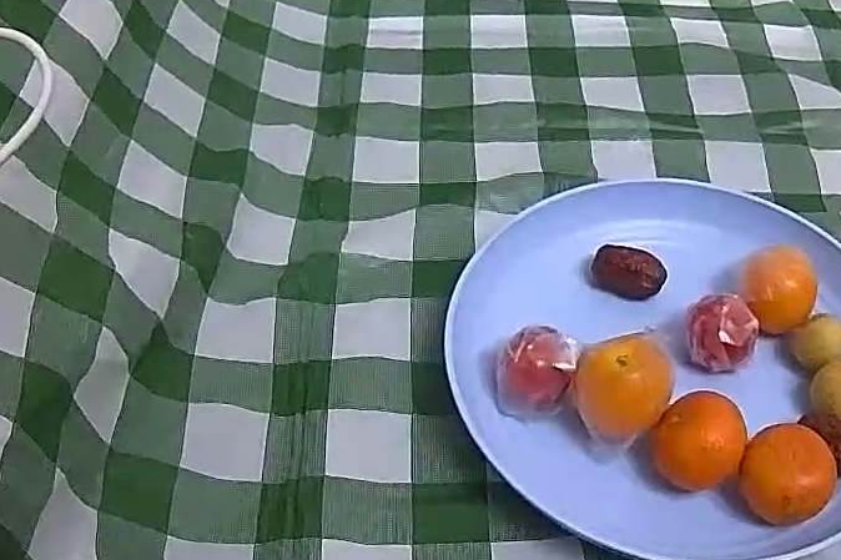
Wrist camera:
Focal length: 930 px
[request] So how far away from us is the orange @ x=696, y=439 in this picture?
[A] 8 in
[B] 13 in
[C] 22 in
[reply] [B] 13 in
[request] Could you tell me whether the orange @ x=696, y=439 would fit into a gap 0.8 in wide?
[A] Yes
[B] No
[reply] [B] No
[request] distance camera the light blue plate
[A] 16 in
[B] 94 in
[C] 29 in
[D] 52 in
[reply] [A] 16 in
